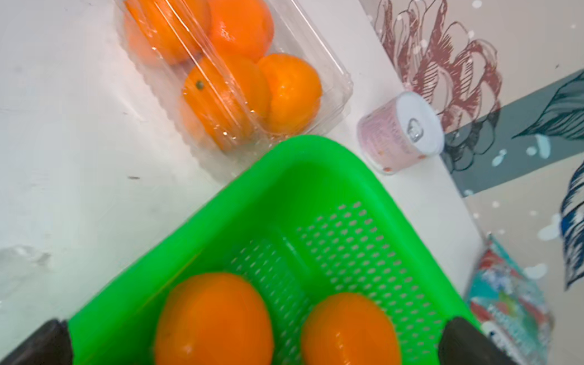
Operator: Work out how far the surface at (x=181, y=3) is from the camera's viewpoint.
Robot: The camera sees the surface at (x=181, y=3) at a depth of 27.1 centimeters.
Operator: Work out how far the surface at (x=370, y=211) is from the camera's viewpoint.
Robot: The camera sees the surface at (x=370, y=211) at a depth of 29.8 centimeters.
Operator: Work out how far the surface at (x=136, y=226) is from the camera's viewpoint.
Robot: The camera sees the surface at (x=136, y=226) at a depth of 27.4 centimeters.
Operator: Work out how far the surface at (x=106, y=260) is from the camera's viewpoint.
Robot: The camera sees the surface at (x=106, y=260) at a depth of 25.5 centimeters.
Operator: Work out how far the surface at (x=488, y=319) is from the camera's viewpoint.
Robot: The camera sees the surface at (x=488, y=319) at a depth of 45.5 centimeters.
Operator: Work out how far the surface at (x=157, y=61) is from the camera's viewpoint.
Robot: The camera sees the surface at (x=157, y=61) at a depth of 29.5 centimeters.
